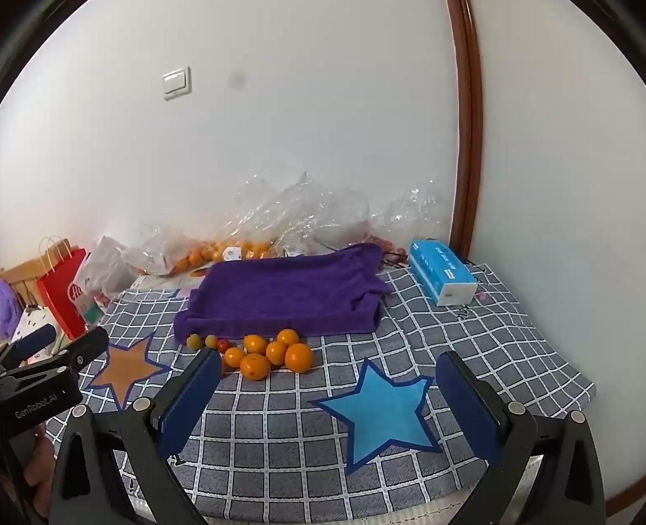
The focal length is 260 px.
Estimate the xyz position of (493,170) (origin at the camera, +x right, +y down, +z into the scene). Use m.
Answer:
(0.441, -0.248, 0.532)

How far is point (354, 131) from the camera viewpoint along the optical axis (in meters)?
0.598

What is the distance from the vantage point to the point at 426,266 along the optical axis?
18.73 inches

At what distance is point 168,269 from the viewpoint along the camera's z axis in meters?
0.566

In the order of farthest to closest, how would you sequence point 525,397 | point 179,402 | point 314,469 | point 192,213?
point 192,213 > point 525,397 > point 314,469 > point 179,402

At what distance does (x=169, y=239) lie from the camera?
1.761 ft

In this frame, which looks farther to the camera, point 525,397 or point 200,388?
point 525,397

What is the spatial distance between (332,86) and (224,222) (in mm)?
448

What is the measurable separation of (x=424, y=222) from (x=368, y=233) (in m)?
0.160

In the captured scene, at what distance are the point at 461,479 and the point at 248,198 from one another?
0.670 m

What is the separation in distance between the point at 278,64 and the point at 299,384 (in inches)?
27.49

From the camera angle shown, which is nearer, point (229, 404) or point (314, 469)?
point (314, 469)

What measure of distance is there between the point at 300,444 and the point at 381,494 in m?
0.112

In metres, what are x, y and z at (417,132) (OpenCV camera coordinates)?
(0.252, -0.357, 0.598)

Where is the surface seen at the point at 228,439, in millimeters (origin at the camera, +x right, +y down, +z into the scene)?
(-118, 212, 242)

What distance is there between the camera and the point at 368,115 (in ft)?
1.893

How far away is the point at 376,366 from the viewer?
34.0cm

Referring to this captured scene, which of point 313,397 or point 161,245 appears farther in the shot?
point 161,245

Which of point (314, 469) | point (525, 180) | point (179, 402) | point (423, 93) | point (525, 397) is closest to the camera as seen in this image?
point (179, 402)

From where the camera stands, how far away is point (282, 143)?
603 mm

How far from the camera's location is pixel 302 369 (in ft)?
1.082

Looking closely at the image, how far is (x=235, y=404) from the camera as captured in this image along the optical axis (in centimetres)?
28.6

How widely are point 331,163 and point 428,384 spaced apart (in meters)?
0.557
